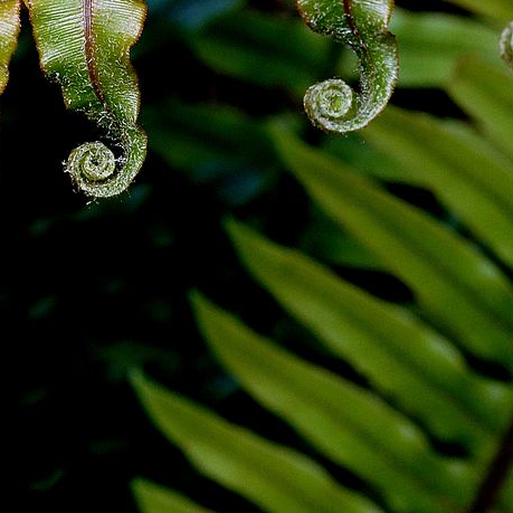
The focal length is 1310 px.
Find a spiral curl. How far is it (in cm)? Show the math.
Pixel: (351, 102)
Endpoints: (317, 126), (397, 49)
Apparent span = sqrt((397 - 317)^2 + (126 - 49)^2) = 111 px
True span: about 1.3 cm
Distance = focal length * true span / apparent span = 1310 * 1.3 / 111 = 15.3 cm
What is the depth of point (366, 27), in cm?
15.3
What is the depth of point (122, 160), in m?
0.159
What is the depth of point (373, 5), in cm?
15.3
